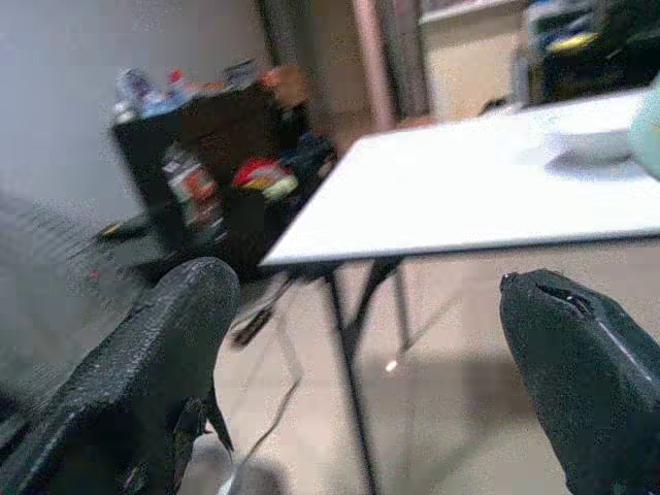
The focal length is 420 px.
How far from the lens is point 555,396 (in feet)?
0.260

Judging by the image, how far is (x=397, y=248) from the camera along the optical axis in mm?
518

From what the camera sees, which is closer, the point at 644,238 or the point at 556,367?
the point at 556,367

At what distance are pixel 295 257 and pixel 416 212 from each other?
0.179 metres

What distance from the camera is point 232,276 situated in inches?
4.39

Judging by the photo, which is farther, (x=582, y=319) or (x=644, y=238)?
(x=644, y=238)

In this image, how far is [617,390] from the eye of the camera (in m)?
0.063

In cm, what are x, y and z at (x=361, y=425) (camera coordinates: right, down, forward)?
(3.9, 25.8, 61.2)

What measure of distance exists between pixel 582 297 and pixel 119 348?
81mm

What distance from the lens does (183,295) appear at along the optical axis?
0.081m

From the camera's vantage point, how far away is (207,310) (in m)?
0.081

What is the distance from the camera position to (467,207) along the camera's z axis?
0.562 m

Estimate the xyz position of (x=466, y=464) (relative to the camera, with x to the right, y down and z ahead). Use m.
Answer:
(0.269, 0.441, 0.854)

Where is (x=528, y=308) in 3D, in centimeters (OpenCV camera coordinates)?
(4.1, 1.3, 8.9)

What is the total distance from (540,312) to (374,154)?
2.677ft

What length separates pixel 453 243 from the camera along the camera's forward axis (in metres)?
0.493

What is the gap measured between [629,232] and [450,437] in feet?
2.160

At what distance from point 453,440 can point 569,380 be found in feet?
3.078

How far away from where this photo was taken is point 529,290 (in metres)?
0.093

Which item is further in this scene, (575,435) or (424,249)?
(424,249)

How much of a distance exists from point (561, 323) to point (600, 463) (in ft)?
0.075
